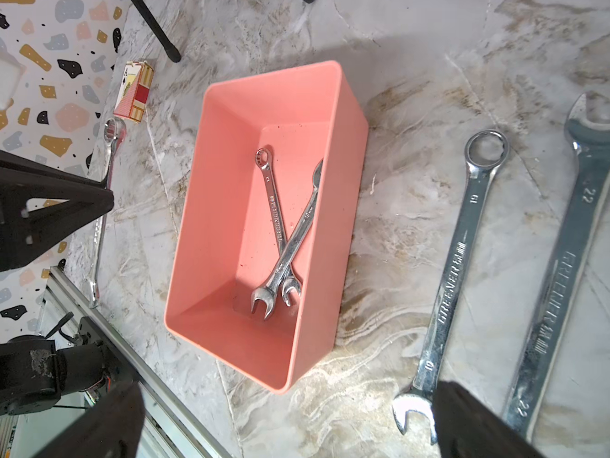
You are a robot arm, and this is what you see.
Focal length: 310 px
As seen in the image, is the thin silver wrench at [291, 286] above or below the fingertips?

The thin silver wrench at [291, 286] appears above the fingertips in the image.

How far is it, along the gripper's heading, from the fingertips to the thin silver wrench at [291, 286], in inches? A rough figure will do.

The thin silver wrench at [291, 286]: 8 inches.

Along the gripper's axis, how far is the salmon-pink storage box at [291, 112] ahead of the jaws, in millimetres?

269 millimetres or so.

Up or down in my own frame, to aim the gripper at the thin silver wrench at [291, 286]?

You'd move down.

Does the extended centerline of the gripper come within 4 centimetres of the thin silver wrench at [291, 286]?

No.

